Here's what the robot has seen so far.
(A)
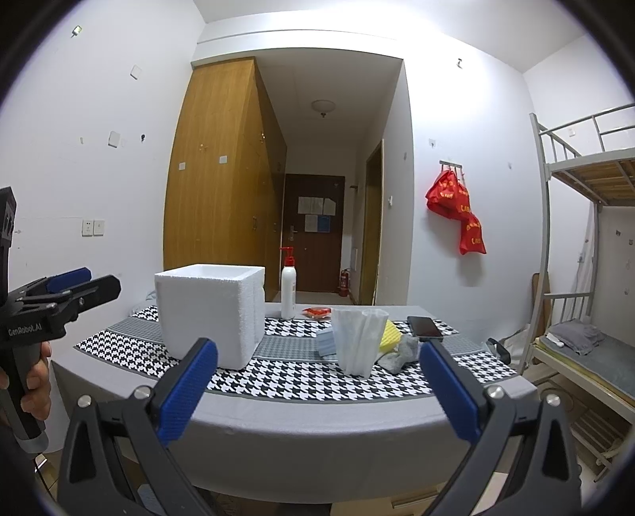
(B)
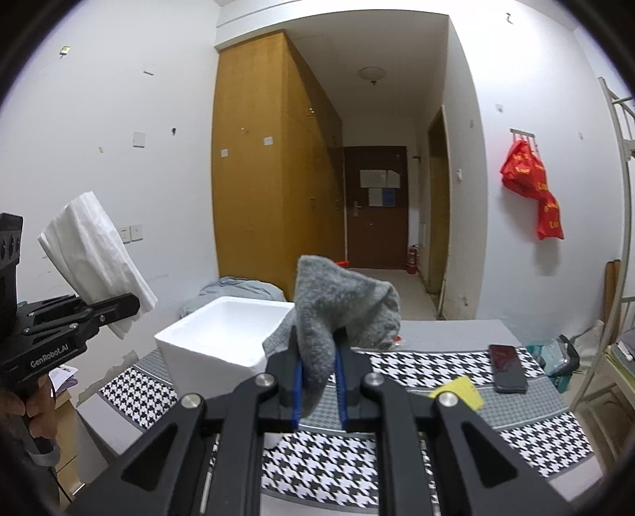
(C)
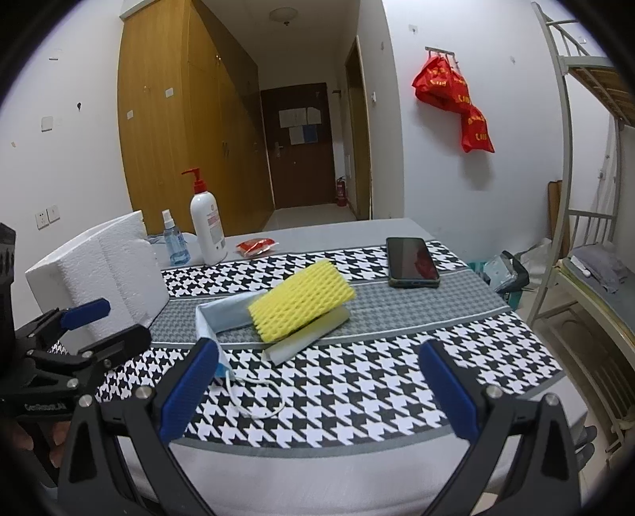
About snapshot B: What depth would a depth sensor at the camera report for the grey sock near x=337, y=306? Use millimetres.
94
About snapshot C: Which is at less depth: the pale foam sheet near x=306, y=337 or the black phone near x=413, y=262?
pale foam sheet
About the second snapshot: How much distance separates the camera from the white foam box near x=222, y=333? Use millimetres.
409
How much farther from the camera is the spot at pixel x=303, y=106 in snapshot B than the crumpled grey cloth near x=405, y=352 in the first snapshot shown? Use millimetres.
1362
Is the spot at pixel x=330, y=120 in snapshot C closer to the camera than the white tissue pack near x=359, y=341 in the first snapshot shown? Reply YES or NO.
NO
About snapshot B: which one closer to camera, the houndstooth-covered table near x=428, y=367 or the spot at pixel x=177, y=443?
spot at pixel x=177, y=443
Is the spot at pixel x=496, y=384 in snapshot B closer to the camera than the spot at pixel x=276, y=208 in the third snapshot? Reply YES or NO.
YES
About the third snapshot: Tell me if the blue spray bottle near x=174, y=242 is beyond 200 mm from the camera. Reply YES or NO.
YES
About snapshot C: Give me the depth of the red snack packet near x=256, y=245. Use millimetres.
468
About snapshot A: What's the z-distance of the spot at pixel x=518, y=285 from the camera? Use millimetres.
1599
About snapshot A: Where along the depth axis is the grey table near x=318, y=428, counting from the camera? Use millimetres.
260
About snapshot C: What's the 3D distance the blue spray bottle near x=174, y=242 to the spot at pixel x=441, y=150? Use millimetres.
1386
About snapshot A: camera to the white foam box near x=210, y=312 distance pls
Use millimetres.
366
